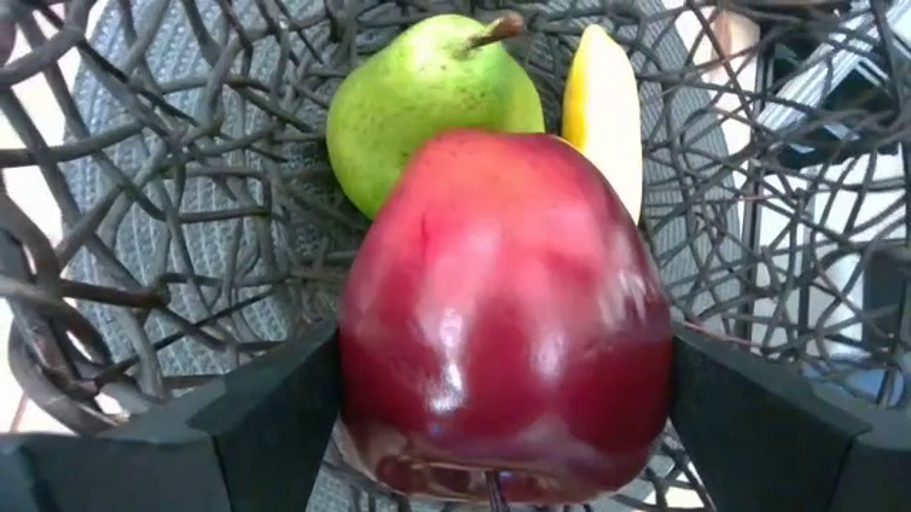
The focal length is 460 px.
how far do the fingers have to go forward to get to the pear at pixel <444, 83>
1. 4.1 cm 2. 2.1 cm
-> 1
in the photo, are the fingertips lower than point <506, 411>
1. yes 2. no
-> 2
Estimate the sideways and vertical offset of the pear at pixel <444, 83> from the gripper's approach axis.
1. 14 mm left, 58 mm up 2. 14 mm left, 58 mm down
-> 1
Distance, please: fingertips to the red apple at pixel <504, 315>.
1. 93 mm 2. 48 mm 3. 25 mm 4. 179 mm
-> 3
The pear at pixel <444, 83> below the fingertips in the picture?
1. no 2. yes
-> 1
